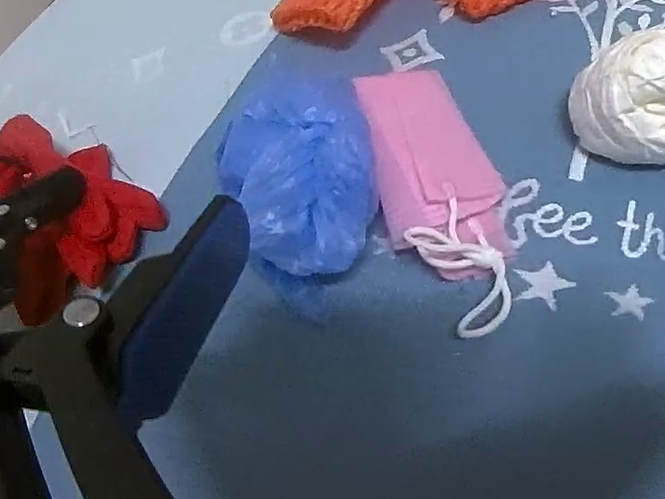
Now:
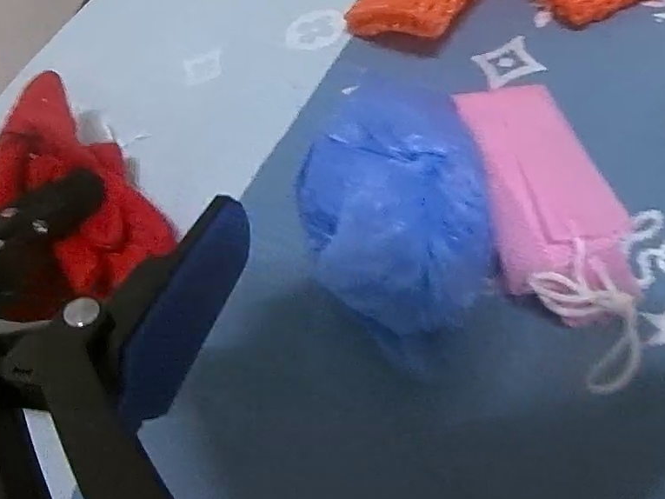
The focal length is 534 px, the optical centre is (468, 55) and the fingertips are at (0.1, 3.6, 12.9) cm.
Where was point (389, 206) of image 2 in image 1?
[284, 167]
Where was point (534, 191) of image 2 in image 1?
[415, 159]
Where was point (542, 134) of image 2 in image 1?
[429, 111]
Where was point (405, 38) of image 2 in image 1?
[320, 33]
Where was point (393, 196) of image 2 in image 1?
[287, 159]
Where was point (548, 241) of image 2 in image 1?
[426, 201]
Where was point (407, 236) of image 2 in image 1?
[295, 191]
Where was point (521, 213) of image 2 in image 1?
[404, 178]
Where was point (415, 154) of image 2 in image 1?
[309, 123]
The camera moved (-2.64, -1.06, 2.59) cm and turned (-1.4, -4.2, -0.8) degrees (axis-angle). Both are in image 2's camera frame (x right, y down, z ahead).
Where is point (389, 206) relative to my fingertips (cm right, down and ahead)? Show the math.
Same point in image 1: (284, 167)
Lens distortion: too large to triangulate
Depth by eye ≈ 14.3 cm
Right of the camera ≈ -2.2 cm
Down from the camera ≈ 4.2 cm
Offset = (right, down, depth) - fingertips = (-2.2, 4.2, 14.3) - (0.1, 3.6, 12.9) = (-2.3, 0.6, 1.4) cm
Between the fingers? maybe
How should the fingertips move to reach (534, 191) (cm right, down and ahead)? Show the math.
Same point in image 1: (415, 159)
Lens distortion: small
Without the rotation = (415, 159) rotated by (1.4, 4.2, 0.8) degrees = (453, 145)
Disparity in x = 453 - 534 = -81 px
Pixels from centre = 453 - 468 = -15 px
Depth = (focal length * move right - pixels from centre * move ahead) / disparity = (534 * (-2.64) - (-15) * 2.59) / (-81) = (-1409.76 - (-38.85)) / (-81) = -1370.91 / (-81) = 16.9 cm
Right of the camera = (x - centre x) * depth / focal length = (534 - 468) * 16.9 / 534 = 2.1 cm
Down from the camera = (y - centre y) * depth / focal length = (191 - 55) * 16.9 / 534 = 4.3 cm
Offset = (right, down, depth) - fingertips = (2.1, 4.3, 16.9) - (0.1, 3.6, 12.9) = (2.0, 0.7, 4.0) cm
Between the fingers? no
